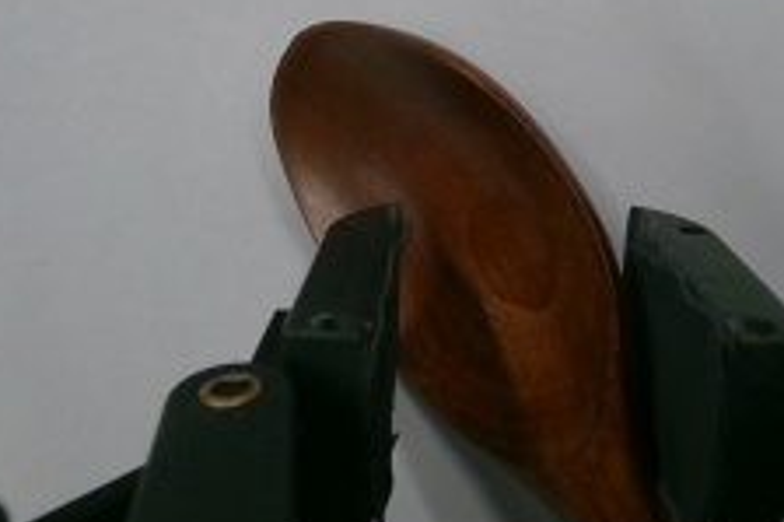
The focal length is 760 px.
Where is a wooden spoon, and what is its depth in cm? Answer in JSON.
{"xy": [397, 127], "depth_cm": 9.6}
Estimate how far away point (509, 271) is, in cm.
8.6
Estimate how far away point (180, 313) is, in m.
0.117
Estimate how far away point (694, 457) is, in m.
0.071
